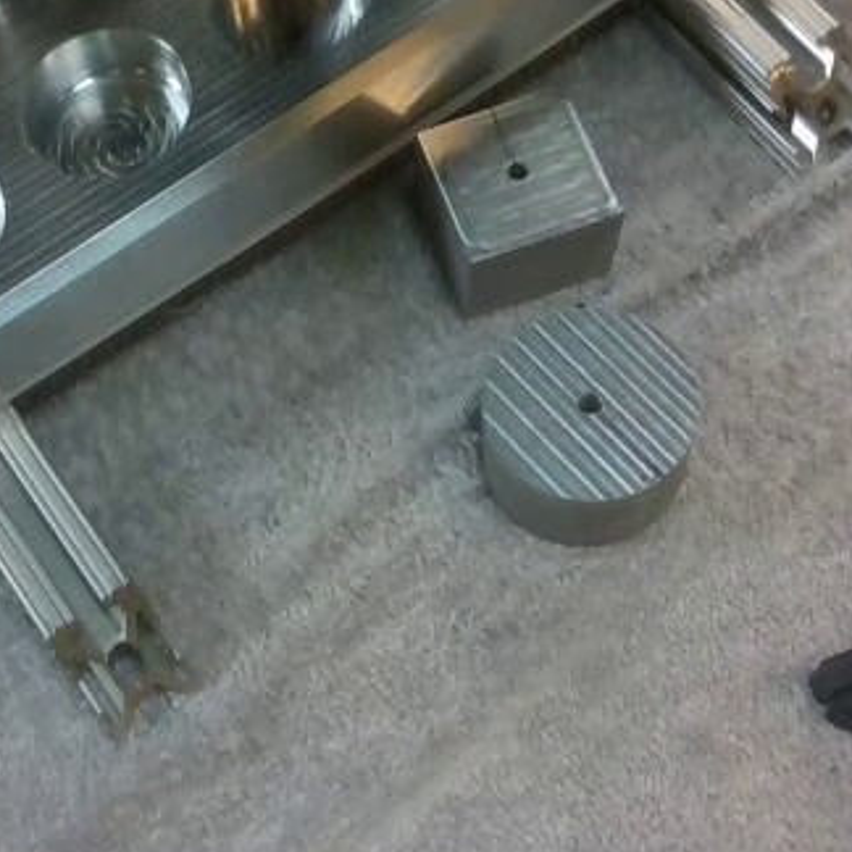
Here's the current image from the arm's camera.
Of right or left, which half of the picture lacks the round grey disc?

left

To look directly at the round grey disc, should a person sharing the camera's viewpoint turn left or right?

right

